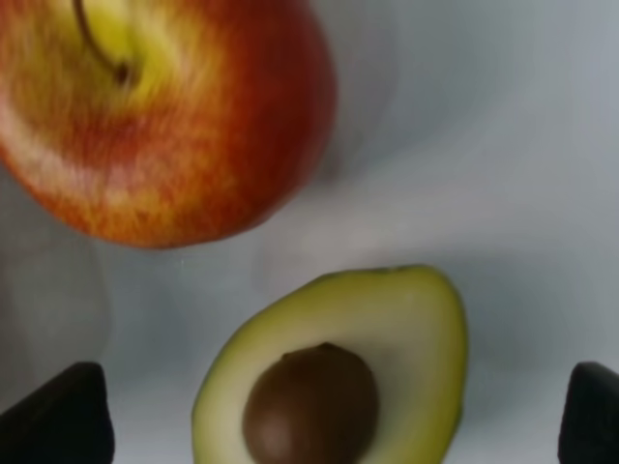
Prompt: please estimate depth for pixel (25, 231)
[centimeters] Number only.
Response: 20.8

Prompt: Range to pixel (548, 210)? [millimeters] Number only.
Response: 200

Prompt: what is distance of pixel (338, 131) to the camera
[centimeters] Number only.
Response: 20.1

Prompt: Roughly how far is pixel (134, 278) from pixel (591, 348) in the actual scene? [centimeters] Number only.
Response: 16.1

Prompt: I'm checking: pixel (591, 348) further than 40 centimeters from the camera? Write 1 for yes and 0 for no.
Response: 0

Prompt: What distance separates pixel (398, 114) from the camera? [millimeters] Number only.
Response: 200

